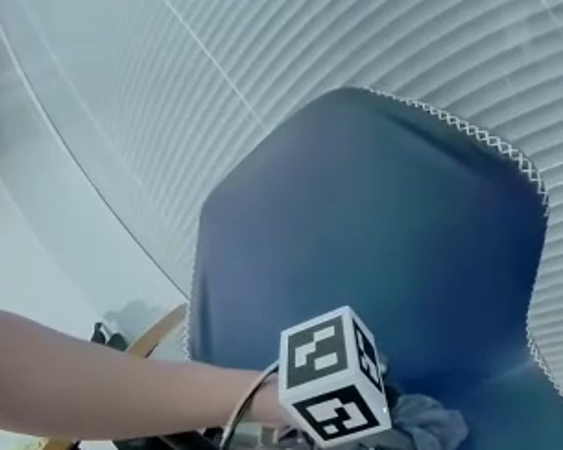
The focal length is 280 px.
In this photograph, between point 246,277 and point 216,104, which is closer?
point 246,277

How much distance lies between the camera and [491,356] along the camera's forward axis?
21.9 centimetres

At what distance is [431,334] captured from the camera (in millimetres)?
244

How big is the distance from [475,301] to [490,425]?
0.14m

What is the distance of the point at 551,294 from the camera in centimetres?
24.8

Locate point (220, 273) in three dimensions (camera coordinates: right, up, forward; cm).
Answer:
(-7.8, -5.9, 37.2)

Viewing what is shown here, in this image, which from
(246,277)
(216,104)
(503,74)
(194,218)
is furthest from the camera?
(194,218)

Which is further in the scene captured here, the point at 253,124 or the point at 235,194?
the point at 253,124

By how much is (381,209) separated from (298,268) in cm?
11.1

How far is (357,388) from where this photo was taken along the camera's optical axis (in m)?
0.15

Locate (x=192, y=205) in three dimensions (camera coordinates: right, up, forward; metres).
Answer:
(-0.174, 0.041, 0.601)

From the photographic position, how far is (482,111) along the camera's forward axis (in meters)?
0.25

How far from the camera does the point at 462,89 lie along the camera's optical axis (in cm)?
25.4

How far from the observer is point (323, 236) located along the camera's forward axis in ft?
0.95

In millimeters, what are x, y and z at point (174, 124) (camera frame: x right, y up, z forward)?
(-190, 178, 533)

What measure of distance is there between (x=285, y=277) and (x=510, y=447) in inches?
11.99

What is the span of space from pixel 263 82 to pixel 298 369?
36.4cm

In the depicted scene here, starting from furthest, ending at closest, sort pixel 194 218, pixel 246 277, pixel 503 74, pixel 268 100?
pixel 194 218 > pixel 268 100 > pixel 246 277 > pixel 503 74

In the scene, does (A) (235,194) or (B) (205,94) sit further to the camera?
(B) (205,94)

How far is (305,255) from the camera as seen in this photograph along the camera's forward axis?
0.30 m

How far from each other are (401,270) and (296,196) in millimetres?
134

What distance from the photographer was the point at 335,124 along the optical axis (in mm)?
291
